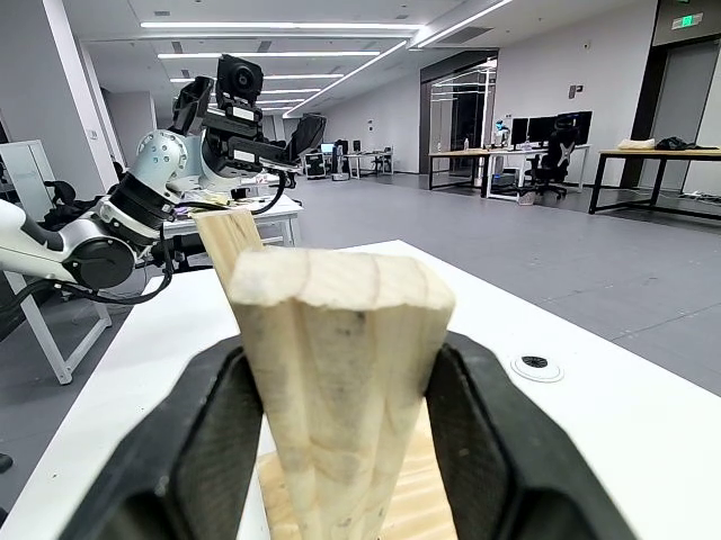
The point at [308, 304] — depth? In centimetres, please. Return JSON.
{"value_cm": 6.5}
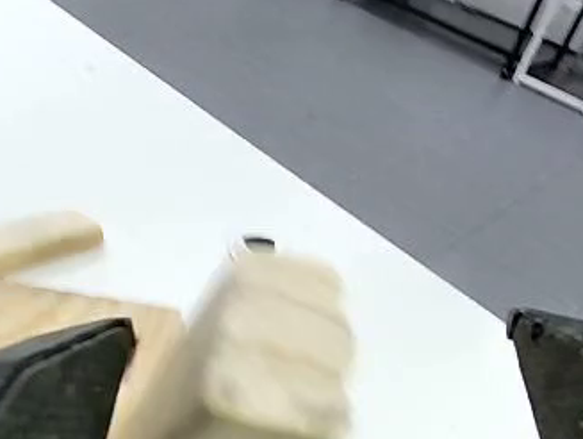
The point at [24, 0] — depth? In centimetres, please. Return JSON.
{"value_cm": 76.8}
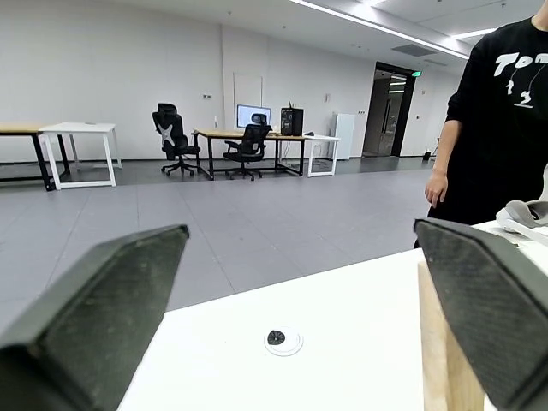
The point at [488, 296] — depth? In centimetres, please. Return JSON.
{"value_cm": 6.3}
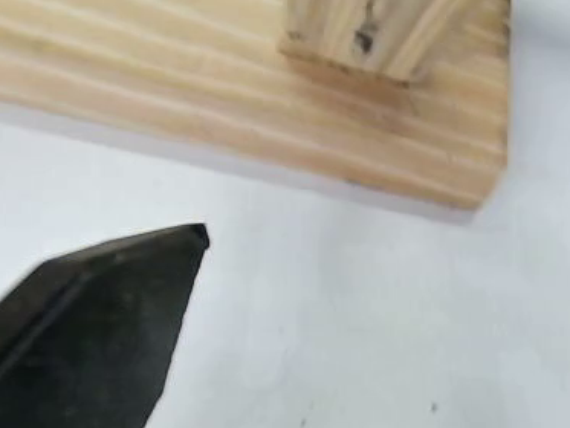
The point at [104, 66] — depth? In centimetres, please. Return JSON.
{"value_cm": 13.3}
